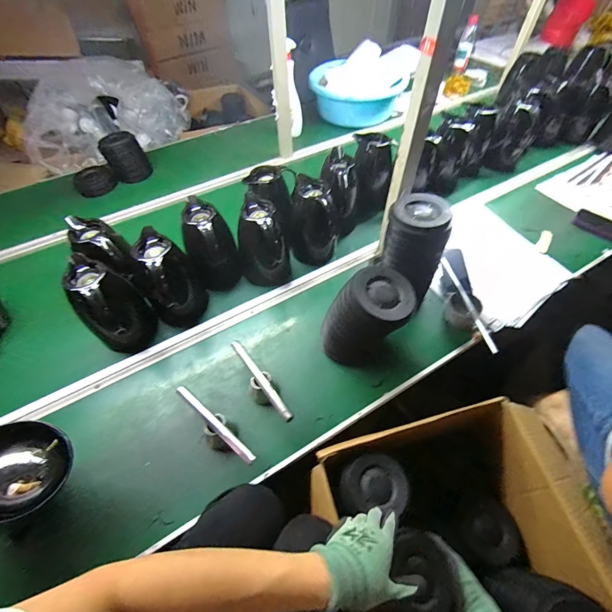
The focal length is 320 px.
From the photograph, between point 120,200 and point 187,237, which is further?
point 120,200

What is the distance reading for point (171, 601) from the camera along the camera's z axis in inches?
11.83

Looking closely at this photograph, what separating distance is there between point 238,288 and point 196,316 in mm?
129

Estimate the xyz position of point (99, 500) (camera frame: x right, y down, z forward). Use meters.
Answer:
(-0.362, 0.341, 0.560)

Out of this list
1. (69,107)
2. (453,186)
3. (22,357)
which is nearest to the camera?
(22,357)

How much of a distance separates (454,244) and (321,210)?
1.275 ft

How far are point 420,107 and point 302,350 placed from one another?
1.758ft

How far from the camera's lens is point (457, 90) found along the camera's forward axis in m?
1.464

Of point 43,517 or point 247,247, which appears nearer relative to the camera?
point 43,517

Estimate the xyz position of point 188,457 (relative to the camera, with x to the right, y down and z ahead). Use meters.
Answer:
(-0.221, 0.284, 0.598)

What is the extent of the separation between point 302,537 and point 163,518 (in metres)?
0.249

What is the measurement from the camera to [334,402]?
66.4cm

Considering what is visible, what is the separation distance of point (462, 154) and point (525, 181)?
269 mm

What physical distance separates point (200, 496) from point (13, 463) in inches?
11.05

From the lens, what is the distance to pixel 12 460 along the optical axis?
18.16 inches

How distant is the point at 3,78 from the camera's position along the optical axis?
58.94 inches

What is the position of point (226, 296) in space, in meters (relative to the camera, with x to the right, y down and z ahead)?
(-0.211, -0.026, 0.848)

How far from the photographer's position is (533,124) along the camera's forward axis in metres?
0.975

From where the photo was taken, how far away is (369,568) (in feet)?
1.232

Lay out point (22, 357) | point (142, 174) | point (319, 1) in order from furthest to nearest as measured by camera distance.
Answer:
point (319, 1) → point (142, 174) → point (22, 357)

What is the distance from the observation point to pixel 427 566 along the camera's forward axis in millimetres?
501

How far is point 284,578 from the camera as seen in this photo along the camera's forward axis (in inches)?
13.33

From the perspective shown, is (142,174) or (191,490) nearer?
(191,490)
